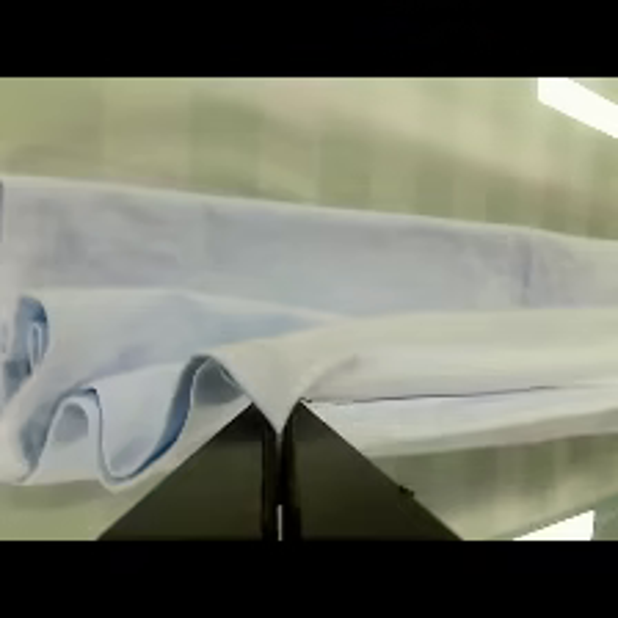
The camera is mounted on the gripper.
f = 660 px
real distance the surface at column 70, row 128 to the surface at column 343, row 108 (millimetres) = 150
the surface at column 586, row 464 z-depth (millimetres) = 562
camera-to-surface at column 70, row 128 distance (millimetres) = 246
